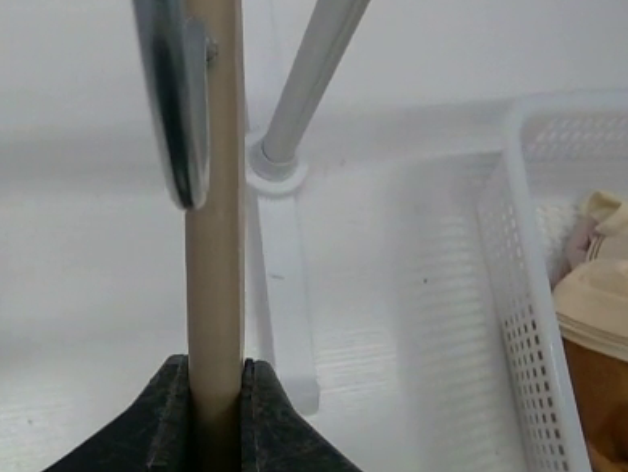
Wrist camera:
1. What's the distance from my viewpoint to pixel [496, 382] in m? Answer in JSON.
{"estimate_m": 0.500}
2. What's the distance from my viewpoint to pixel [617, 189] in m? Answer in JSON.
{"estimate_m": 0.583}
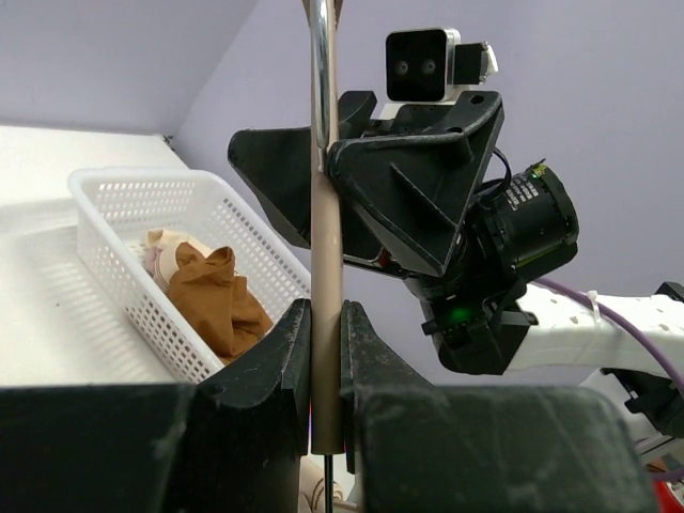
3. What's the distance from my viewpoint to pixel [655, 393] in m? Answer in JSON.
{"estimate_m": 0.393}
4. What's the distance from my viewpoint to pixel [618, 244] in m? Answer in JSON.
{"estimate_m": 0.651}
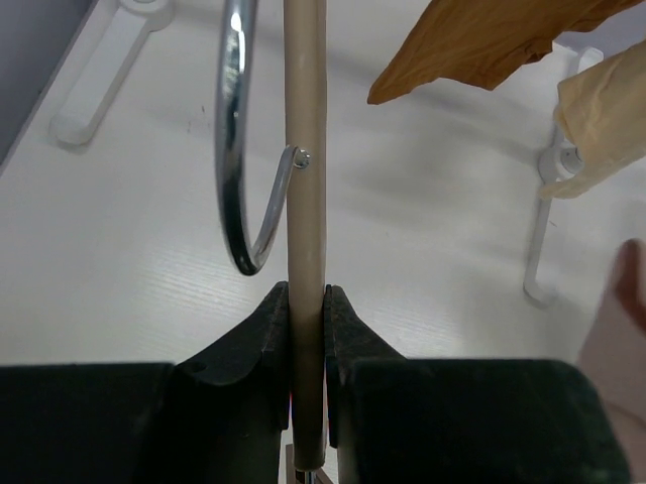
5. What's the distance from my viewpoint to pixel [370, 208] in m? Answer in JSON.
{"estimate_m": 0.444}
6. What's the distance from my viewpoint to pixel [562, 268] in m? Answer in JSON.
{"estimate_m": 0.475}
